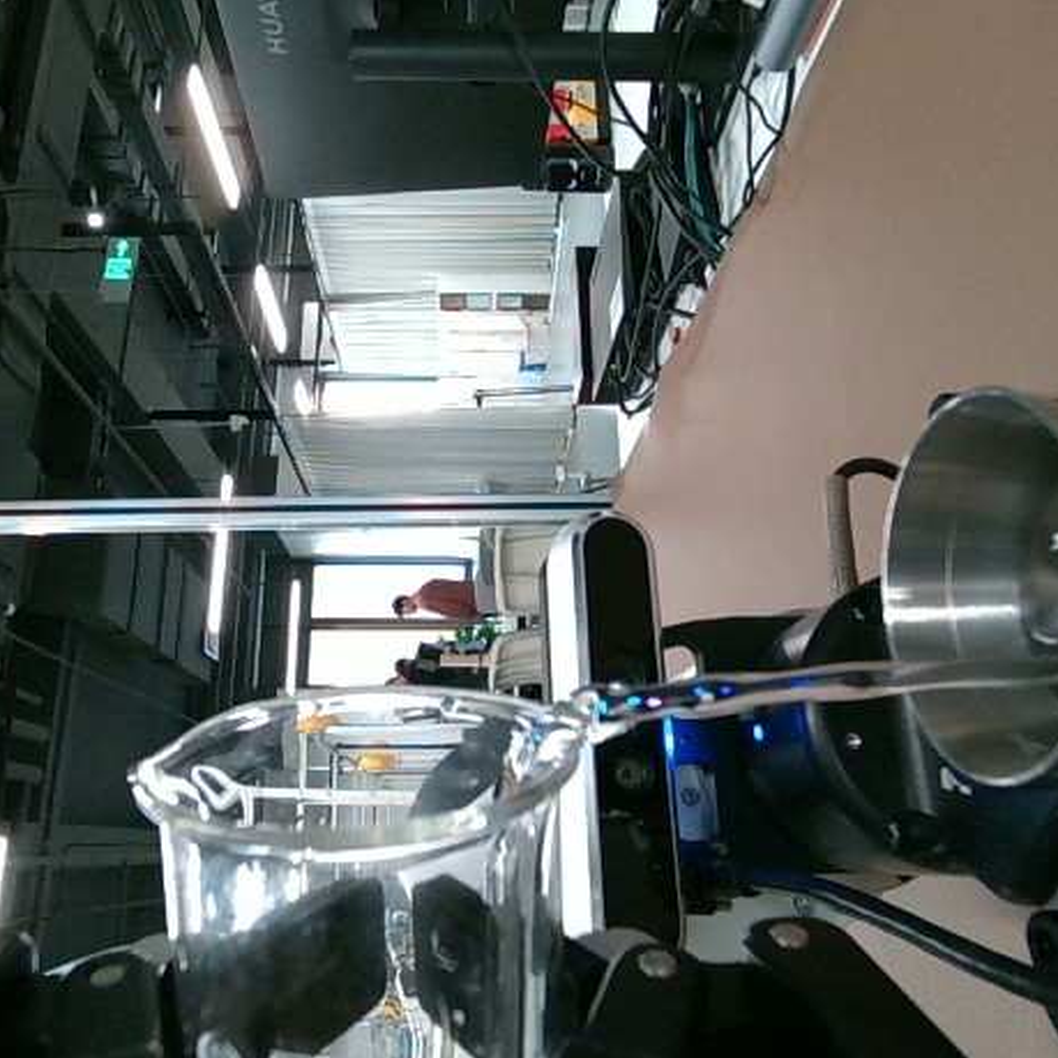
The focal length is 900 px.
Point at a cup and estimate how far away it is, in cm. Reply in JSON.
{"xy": [363, 893], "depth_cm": 9.4}
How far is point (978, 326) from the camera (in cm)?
39.4
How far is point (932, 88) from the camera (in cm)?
43.2
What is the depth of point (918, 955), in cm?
43.8
